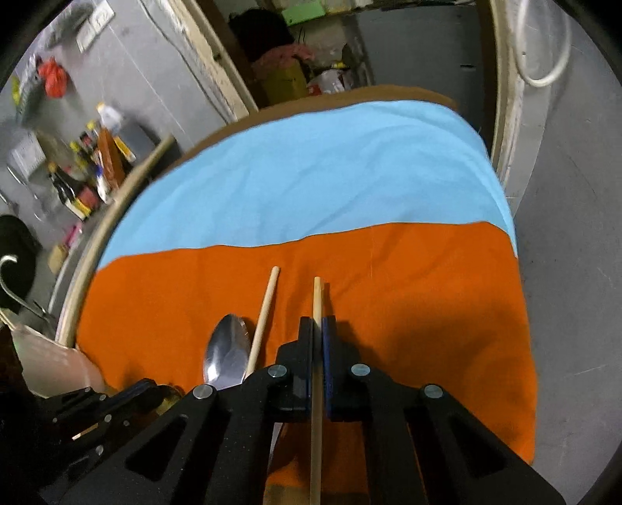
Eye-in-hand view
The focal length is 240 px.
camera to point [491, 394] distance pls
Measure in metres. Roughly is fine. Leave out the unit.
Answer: 0.08
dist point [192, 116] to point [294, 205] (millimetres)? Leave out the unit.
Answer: 573
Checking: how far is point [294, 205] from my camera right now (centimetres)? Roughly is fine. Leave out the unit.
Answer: 17
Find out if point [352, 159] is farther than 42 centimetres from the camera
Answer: No.
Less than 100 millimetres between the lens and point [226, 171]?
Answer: No.
